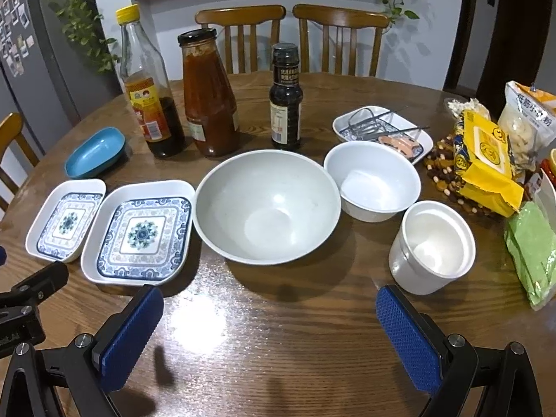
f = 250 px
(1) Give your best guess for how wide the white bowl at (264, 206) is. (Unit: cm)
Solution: Best guess: 14.1 centimeters.
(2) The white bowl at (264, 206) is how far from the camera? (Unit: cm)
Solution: I'd say 29.9 centimeters.
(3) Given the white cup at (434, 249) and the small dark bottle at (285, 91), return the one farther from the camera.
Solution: The small dark bottle, it's more distant.
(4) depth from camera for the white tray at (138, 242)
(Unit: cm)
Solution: Approximately 28.2 centimeters.
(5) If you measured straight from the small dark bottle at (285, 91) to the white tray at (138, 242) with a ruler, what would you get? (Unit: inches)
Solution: About 10.4 inches.
